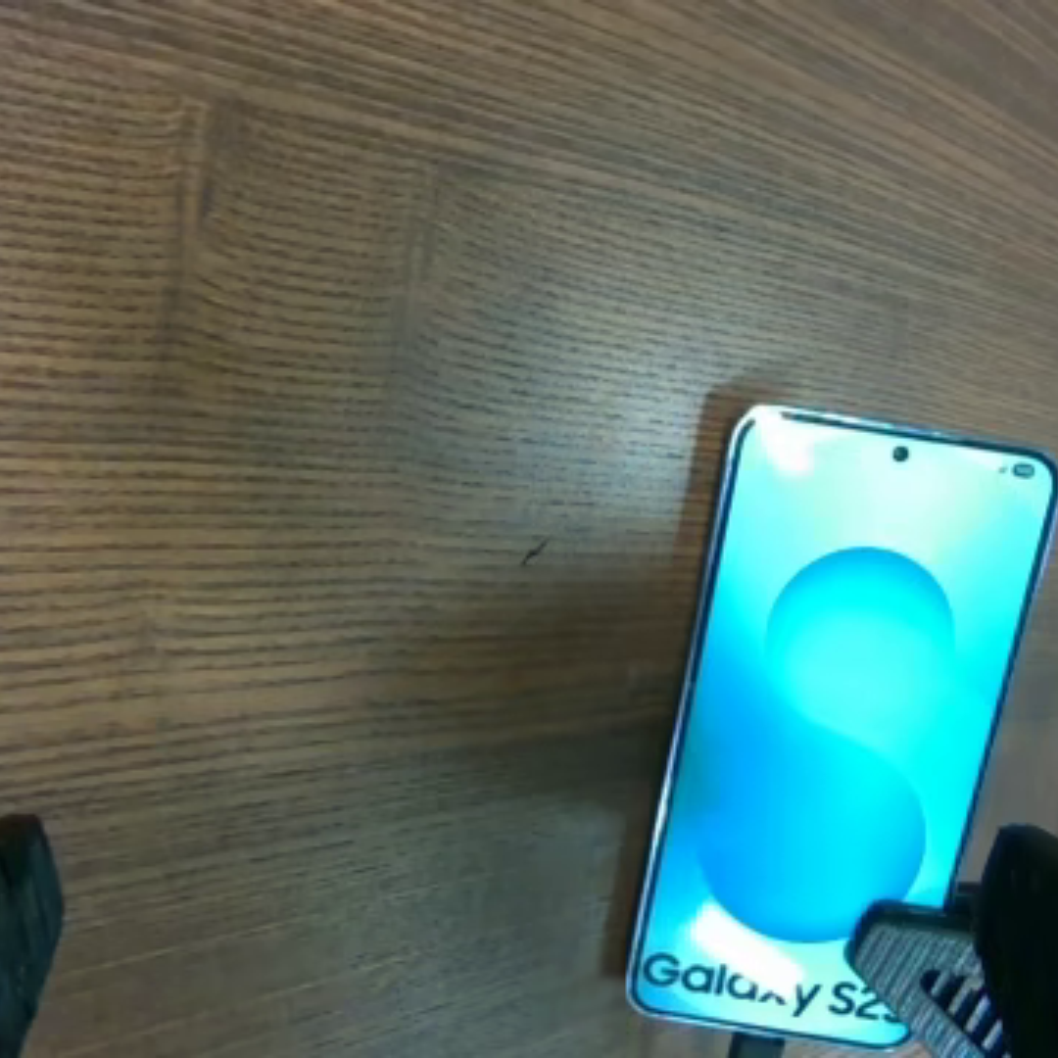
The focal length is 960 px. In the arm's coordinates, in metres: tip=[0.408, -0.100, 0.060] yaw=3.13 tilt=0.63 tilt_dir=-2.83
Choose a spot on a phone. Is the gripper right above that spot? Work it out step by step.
Phone: at (880, 518)
Spot straight below the gripper: (265, 637)
Error right in the picture ≈ 0.122 m
Error up in the picture ≈ 0.008 m
Picture right, in the arm's axes = (cos(yaw), sin(yaw)) = (cos(3.13), sin(3.13)) = (-1.000, 0.012)
Picture up, in the arm's axes = (-sin(yaw), cos(yaw)) = (-0.012, -1.000)
Move = error right * picture right + error up * picture up = 0.122 * (-1.000, 0.012) + 0.008 * (-0.012, -1.000) = (-0.122, -0.007) m
Target = tip + move = (0.408, -0.100) + (-0.122, -0.007) = (0.286, -0.107) m
Distance to move = sqrt((-0.122)^2 + (-0.007)^2) = 0.122 m
Lined up (within 0.02 m)? 0.122 >= 0.02, so no
